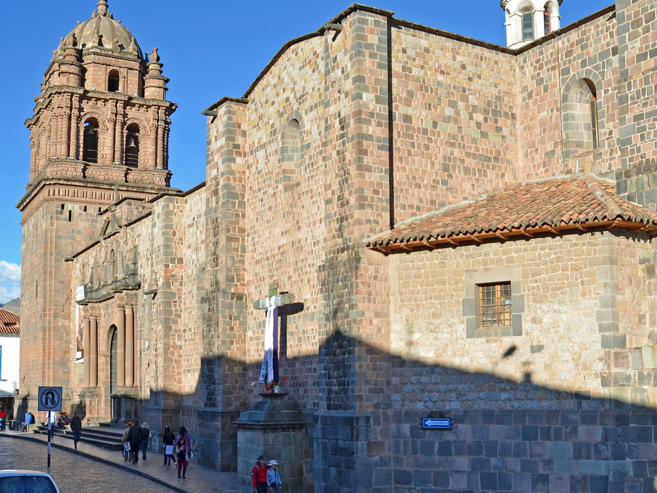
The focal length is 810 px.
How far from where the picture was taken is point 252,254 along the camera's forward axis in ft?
83.8

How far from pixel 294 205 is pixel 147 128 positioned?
27.6 meters

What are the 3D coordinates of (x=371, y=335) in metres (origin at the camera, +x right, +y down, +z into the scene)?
(1.00, 2.06, 18.61)

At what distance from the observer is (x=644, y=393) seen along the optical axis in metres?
14.9

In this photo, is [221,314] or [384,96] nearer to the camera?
[384,96]

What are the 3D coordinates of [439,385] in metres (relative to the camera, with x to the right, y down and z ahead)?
(2.48, 3.11, 17.75)

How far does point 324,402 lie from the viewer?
19272 millimetres

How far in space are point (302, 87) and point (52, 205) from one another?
90.7 feet

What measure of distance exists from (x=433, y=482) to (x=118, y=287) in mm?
22305

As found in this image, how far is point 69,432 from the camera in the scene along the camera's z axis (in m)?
38.7

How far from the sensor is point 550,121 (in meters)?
20.4

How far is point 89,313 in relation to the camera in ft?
139

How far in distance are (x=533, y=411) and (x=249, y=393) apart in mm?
11665

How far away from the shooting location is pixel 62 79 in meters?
46.1

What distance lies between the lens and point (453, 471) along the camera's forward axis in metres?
17.1

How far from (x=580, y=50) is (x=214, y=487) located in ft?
48.9

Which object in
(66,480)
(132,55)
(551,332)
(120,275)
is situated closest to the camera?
(551,332)

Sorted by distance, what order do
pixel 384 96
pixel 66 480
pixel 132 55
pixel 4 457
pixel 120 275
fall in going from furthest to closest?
1. pixel 132 55
2. pixel 120 275
3. pixel 4 457
4. pixel 66 480
5. pixel 384 96

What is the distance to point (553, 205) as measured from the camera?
17.0m

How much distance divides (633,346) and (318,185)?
913 cm

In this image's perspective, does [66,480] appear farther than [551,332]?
Yes

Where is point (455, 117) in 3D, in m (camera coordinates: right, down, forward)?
(3.28, -3.31, 20.80)

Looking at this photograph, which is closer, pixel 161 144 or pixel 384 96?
pixel 384 96
